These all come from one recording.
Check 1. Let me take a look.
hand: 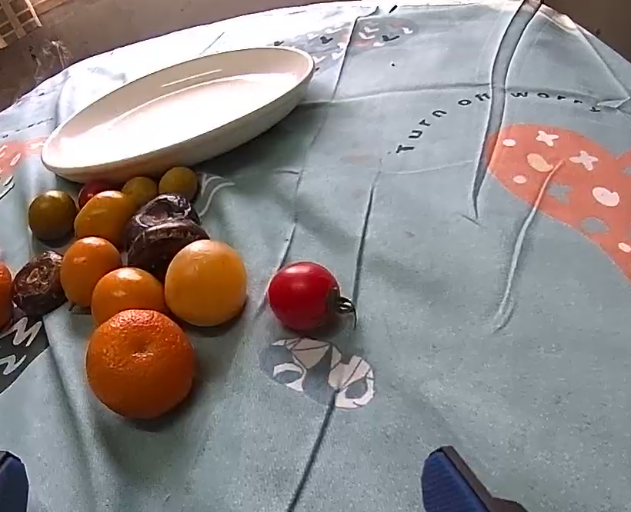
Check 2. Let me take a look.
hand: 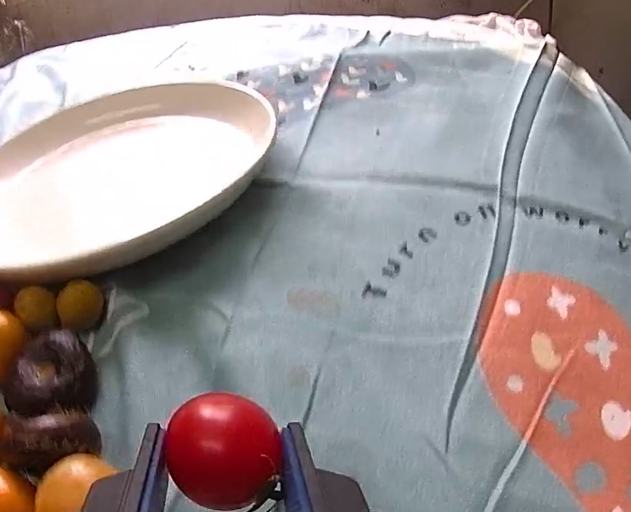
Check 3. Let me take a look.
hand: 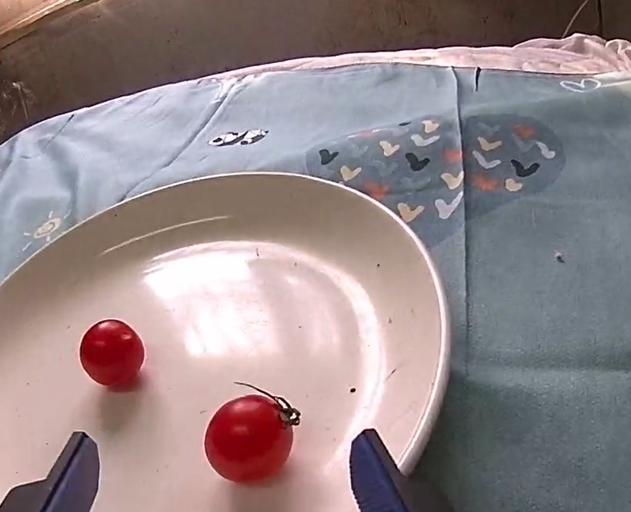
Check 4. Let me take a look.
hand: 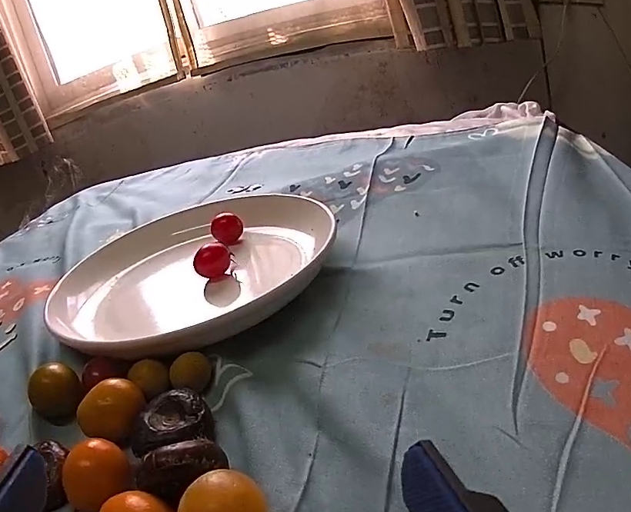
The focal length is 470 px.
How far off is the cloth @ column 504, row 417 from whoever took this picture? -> Around 19.9 cm.
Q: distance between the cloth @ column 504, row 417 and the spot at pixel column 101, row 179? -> Around 137.1 cm.
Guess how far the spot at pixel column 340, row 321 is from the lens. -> Around 30.5 cm.
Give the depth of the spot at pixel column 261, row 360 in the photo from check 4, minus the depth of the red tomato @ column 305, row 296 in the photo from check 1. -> 9.1 cm.
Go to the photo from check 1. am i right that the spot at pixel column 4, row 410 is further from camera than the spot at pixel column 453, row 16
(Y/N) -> N.
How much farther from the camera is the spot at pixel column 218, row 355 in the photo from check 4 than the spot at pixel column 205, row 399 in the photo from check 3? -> 10.2 cm.
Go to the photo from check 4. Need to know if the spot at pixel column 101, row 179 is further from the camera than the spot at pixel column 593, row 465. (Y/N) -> Y.
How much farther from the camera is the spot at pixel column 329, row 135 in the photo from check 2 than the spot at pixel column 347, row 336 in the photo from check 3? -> 13.5 cm.
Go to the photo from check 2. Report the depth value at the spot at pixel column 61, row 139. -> Around 37.7 cm.
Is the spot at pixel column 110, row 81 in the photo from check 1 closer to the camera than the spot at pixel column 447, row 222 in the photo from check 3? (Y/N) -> N.
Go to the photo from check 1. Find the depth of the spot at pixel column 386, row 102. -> Around 35.3 cm.
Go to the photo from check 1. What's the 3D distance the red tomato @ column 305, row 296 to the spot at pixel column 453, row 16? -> Around 46.3 cm.
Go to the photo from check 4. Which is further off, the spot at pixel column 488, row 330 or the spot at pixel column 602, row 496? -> The spot at pixel column 488, row 330.
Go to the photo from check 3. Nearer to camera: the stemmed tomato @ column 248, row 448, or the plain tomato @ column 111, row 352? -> The stemmed tomato.
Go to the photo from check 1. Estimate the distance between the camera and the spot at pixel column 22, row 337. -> Around 23.7 cm.
